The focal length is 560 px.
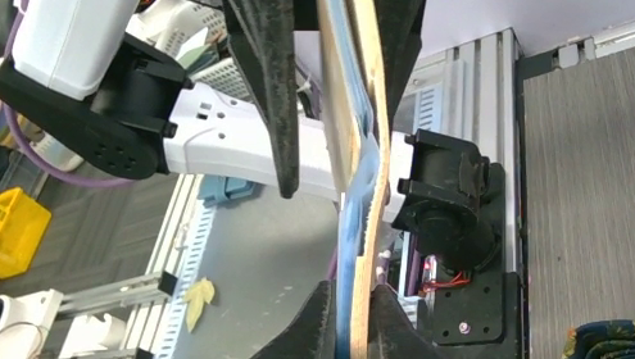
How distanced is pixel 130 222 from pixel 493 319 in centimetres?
253.5

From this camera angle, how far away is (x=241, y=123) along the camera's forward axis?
1.439ft

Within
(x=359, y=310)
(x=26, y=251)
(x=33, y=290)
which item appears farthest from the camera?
(x=26, y=251)

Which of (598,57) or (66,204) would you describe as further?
(66,204)

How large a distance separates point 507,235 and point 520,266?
33 mm

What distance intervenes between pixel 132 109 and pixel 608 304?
1.353 ft

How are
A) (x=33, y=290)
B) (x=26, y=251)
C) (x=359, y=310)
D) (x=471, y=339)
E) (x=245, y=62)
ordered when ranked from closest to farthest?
(x=359, y=310) < (x=245, y=62) < (x=471, y=339) < (x=33, y=290) < (x=26, y=251)

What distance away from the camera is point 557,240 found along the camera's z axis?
50.1cm

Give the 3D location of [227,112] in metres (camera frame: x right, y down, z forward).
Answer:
(-0.068, -0.051, 0.442)

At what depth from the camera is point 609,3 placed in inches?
25.20

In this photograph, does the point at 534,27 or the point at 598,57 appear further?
the point at 534,27

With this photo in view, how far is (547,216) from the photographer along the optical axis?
20.52 inches

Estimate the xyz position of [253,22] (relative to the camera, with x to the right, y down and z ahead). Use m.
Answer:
(-0.018, -0.045, 0.168)

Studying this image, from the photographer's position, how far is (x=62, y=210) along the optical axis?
336.6 centimetres

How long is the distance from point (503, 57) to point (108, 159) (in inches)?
18.67

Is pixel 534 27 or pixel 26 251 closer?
pixel 534 27

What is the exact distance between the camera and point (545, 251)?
0.501 meters

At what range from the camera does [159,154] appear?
0.442 m

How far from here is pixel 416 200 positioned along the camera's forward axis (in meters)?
0.433

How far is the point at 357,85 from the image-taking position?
0.132m

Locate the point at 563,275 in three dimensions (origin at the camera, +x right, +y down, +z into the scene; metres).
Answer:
(0.222, 0.086, 0.477)

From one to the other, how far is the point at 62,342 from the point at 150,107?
0.633 meters

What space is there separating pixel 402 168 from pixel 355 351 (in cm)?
35.7
